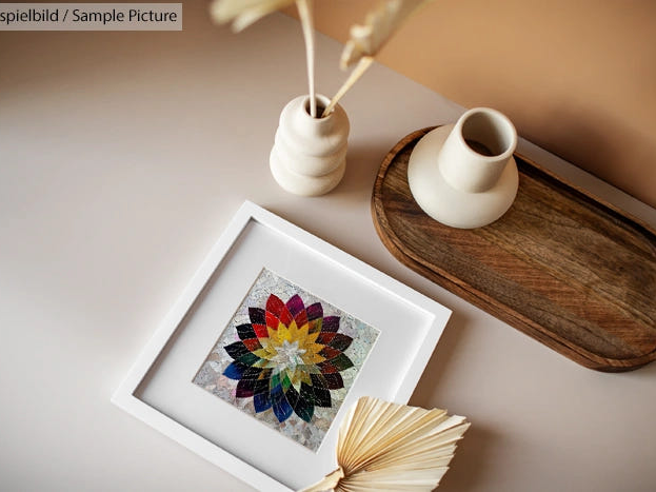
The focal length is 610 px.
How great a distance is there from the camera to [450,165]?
0.74 meters

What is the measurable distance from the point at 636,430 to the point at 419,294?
33 cm

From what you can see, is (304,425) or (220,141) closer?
(304,425)

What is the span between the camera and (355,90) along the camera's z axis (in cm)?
91

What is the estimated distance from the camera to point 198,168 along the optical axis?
86cm

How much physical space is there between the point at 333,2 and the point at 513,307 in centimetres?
49

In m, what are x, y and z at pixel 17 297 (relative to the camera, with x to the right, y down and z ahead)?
(-0.39, 0.07, 0.78)

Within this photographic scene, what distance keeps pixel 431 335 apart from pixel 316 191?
241mm

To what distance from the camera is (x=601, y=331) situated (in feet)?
2.58

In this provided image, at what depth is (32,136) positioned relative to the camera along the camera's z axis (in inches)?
33.4

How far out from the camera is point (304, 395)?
749 millimetres

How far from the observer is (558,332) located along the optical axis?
0.78 meters

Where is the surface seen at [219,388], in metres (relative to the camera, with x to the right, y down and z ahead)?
(-0.13, 0.17, 0.75)

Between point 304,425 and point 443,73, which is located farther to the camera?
point 443,73

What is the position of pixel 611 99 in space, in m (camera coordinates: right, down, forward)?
(0.36, -0.19, 0.78)

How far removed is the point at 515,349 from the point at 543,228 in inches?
6.6

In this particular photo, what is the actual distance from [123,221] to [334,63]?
39 centimetres

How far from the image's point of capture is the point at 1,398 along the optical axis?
0.74 metres

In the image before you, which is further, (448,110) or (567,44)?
(448,110)

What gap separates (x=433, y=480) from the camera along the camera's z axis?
0.70 metres

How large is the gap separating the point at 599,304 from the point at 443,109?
1.16 feet
